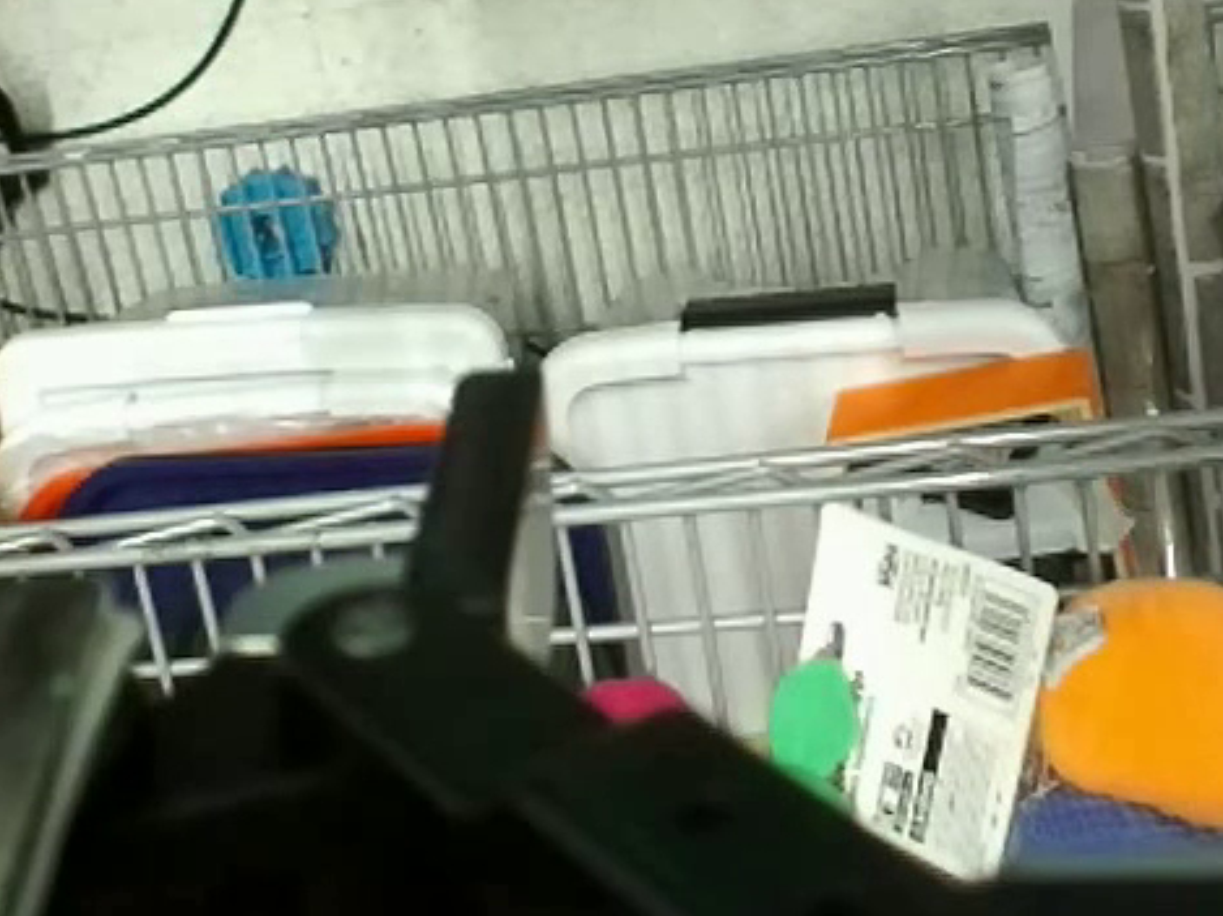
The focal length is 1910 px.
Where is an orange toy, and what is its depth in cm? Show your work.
Location: (1185, 703)
Opposite edges: (1162, 811), (1218, 588)
Apparent size = √((1218 - 1162)² + (811 - 588)²) = 230 px
Real size ≈ 6.4 cm
Depth = focal length × real size / apparent size = 1910 × 6.4 / 230 = 53.1 cm
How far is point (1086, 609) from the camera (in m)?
0.54
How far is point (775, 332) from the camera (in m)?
1.02
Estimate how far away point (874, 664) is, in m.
0.58
